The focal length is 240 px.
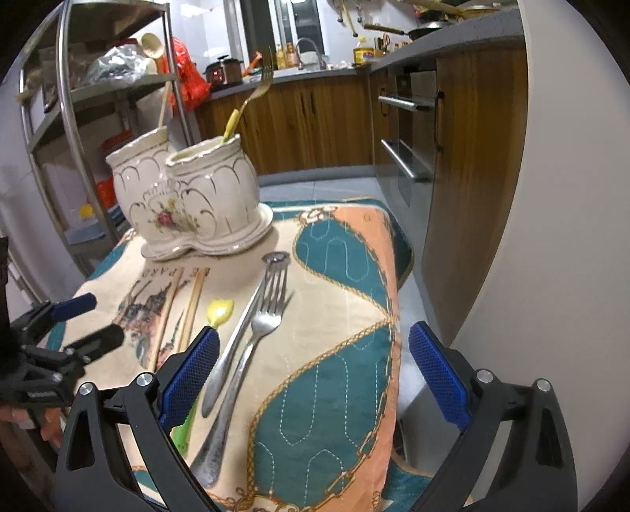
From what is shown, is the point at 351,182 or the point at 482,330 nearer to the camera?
the point at 482,330

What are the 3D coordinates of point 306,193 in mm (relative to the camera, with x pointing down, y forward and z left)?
(-439, 1545, 55)

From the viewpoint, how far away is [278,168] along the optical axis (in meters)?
1.631

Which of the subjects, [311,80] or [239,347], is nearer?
[239,347]

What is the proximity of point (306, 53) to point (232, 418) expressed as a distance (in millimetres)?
2178

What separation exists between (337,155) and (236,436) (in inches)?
65.54

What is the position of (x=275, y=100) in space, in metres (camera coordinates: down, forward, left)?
(-1.027, 1.303, 0.259)

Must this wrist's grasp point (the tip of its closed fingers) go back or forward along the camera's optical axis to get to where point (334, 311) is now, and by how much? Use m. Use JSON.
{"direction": "forward", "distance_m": 0.050}

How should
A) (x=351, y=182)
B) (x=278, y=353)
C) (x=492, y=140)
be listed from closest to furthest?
(x=278, y=353) → (x=492, y=140) → (x=351, y=182)

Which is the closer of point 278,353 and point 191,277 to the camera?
point 278,353

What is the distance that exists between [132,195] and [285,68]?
6.805ft

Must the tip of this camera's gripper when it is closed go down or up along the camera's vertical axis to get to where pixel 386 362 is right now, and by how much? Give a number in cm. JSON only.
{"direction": "down", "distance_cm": 3.2}

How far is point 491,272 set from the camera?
0.185 meters

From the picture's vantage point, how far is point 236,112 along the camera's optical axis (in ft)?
0.671

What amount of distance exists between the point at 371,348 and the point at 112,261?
39.2 centimetres

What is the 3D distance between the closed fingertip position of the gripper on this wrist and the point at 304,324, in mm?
47

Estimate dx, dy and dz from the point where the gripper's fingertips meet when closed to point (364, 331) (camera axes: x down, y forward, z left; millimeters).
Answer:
(13, 34, -33)

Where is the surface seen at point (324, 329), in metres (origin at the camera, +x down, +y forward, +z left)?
(0.049, 0.168, -0.006)

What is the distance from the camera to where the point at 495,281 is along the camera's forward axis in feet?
0.587

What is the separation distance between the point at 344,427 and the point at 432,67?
0.679 m

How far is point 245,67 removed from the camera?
5.270 ft

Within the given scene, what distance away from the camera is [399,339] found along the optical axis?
0.172 metres

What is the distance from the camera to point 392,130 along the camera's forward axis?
913 mm

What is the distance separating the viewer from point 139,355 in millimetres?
160

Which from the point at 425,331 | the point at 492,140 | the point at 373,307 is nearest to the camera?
the point at 425,331

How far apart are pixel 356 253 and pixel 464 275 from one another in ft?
1.141

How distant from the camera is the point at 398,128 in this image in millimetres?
810
